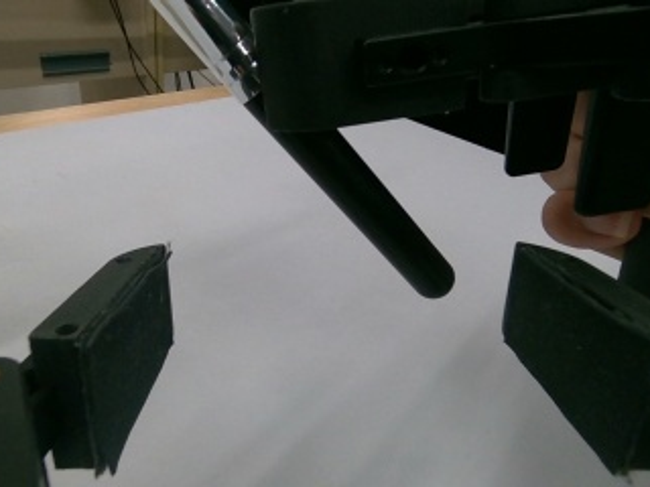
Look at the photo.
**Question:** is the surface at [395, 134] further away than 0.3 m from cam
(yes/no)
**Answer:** yes

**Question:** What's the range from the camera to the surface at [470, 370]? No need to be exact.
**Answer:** about 21 cm

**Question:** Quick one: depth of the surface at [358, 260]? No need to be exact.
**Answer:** about 27 cm

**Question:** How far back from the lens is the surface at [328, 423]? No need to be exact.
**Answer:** about 18 cm

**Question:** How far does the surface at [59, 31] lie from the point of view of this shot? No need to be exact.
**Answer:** about 122 cm

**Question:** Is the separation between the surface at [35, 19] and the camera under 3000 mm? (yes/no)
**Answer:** yes

